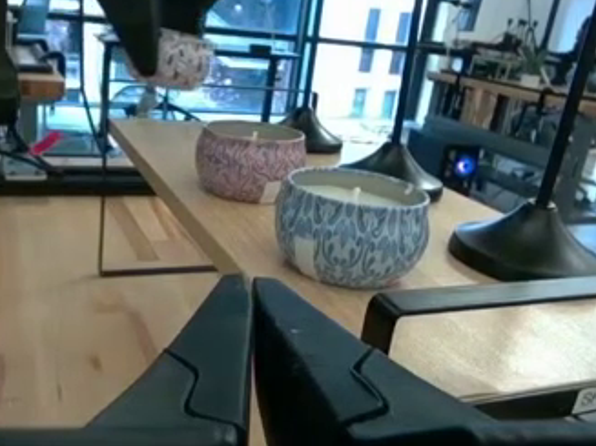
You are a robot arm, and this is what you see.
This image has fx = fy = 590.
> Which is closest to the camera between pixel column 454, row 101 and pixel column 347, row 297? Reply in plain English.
Between pixel column 347, row 297 and pixel column 454, row 101, the nearer to the camera turns out to be pixel column 347, row 297.
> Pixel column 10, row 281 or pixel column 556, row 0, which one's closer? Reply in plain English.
Of pixel column 556, row 0 and pixel column 10, row 281, the shallower in depth is pixel column 10, row 281.
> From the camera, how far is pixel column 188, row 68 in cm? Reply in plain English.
Seen from the camera, pixel column 188, row 68 lies at a depth of 38.6 cm.
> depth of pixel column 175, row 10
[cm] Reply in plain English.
The image puts pixel column 175, row 10 at a depth of 42.6 cm.
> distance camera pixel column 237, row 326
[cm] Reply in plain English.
The range from the camera to pixel column 237, row 326 is 8.3 cm.
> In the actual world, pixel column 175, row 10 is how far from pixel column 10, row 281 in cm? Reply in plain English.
Straight-line distance, pixel column 175, row 10 to pixel column 10, row 281: 27.1 cm.
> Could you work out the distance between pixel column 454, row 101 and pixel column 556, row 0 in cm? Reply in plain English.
Taking depth into account, pixel column 454, row 101 and pixel column 556, row 0 are 132.9 cm apart.
